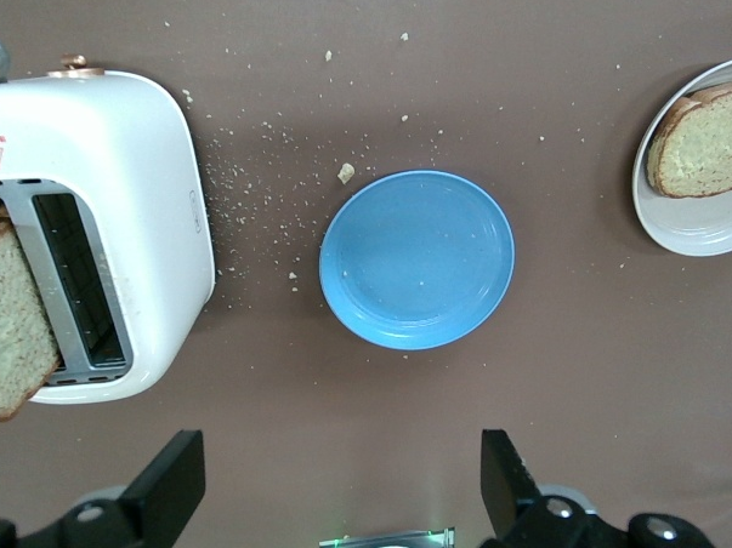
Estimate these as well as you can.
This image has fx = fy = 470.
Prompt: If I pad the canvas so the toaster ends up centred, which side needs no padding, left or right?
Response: Right

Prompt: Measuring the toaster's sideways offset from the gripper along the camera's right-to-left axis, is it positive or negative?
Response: Positive

